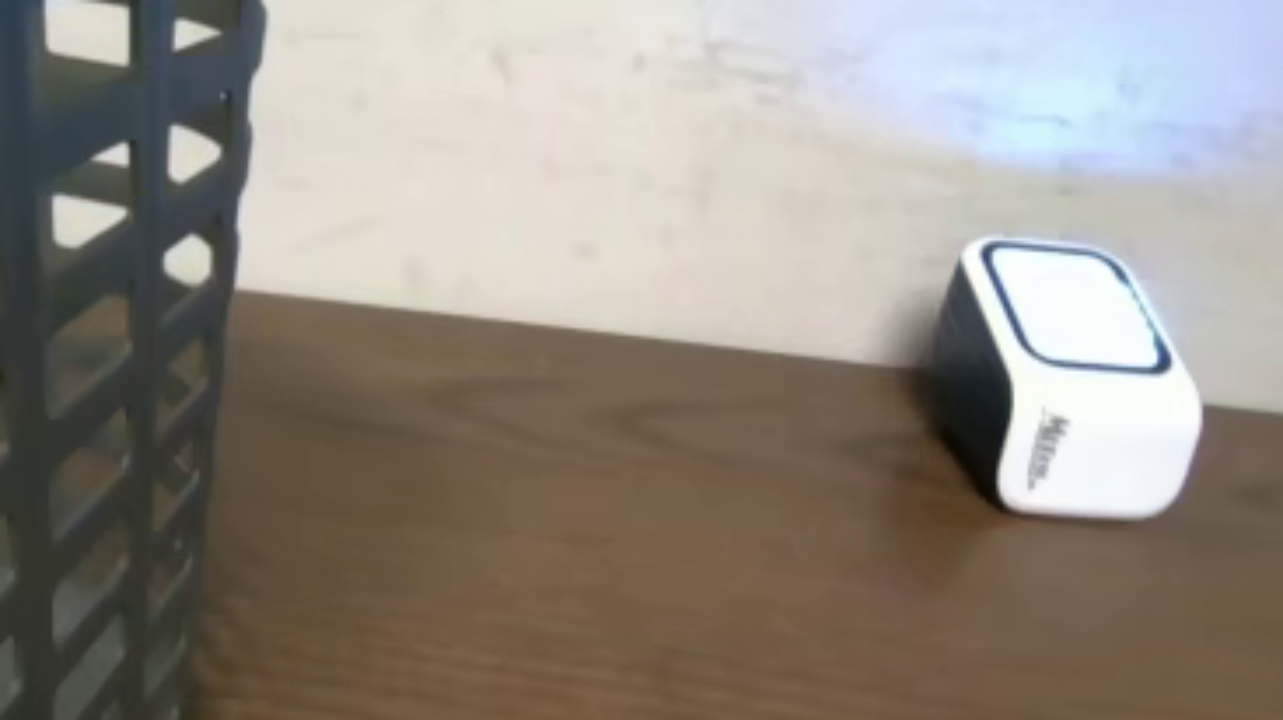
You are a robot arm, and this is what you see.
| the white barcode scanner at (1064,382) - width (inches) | 4.4 |
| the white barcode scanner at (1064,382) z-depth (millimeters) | 468 |
